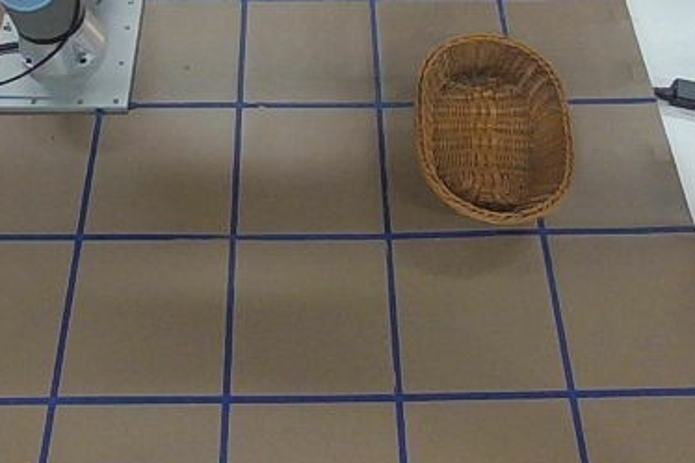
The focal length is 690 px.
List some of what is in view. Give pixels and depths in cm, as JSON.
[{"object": "black power adapter", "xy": [684, 95], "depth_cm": 125.6}, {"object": "wicker basket", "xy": [495, 125], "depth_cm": 113.9}]
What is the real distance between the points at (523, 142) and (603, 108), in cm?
16.9
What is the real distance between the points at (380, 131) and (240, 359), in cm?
43.3
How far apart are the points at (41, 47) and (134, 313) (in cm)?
46.5
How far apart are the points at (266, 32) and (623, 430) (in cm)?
84.3
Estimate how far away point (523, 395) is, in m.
0.947
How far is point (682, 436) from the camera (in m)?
0.918
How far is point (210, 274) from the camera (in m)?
1.035
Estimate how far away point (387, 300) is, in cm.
101.3
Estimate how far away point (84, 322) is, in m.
1.002
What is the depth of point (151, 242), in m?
1.059
